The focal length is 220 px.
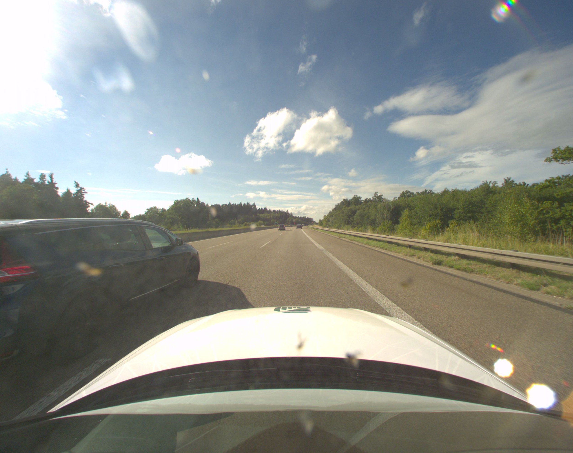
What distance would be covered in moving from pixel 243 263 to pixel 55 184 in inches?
3918

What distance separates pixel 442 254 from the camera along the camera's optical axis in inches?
352

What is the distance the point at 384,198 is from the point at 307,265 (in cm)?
6338

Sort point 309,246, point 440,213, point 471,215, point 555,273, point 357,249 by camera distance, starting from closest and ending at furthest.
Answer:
point 555,273, point 357,249, point 309,246, point 471,215, point 440,213

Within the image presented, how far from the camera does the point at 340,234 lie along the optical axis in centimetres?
2577

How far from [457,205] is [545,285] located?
50.2m

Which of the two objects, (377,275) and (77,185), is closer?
(377,275)

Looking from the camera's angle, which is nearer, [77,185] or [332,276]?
[332,276]

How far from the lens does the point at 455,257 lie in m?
7.95

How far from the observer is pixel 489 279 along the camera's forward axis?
227 inches

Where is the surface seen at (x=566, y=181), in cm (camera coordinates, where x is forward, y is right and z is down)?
(2186, 2822, -448)

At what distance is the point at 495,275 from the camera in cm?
588

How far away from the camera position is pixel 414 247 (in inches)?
448

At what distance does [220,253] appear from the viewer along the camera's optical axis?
12.0 meters

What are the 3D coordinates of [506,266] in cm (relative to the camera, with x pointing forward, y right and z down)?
(630, 632, 113)

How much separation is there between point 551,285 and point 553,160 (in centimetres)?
2709

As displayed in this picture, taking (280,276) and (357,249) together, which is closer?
(280,276)

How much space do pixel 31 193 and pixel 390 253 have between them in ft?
273

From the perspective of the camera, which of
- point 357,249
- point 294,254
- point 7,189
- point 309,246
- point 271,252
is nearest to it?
point 294,254

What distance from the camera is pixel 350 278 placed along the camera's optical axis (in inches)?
243

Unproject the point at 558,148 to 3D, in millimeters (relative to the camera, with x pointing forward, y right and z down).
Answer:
(22402, 28176, -7932)

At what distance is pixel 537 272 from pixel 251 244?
47.6 ft

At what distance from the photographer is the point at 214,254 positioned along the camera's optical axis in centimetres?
1154
